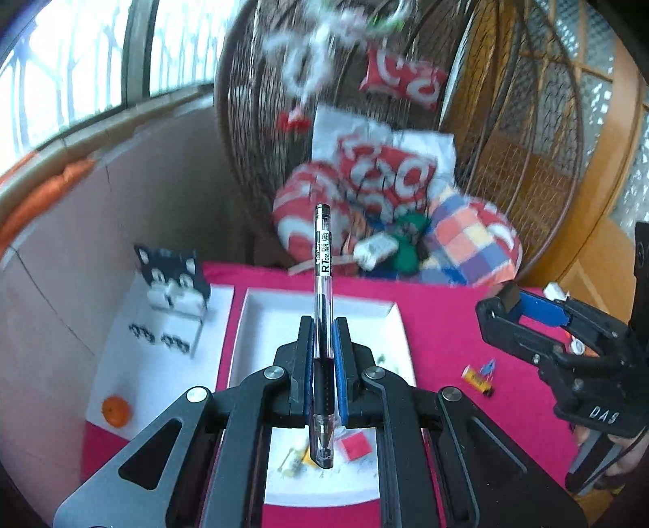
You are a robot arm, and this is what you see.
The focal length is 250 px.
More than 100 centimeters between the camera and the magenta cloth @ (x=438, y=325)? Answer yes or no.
No.
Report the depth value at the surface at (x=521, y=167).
60.7 centimeters.
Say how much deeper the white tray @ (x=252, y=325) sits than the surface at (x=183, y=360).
6.9 centimeters.
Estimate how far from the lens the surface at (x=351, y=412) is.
6.6 centimeters.
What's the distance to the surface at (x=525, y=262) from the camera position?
56.2 centimeters.
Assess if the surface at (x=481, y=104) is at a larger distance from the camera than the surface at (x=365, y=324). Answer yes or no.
Yes.
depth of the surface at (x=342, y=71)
68.1 centimeters.
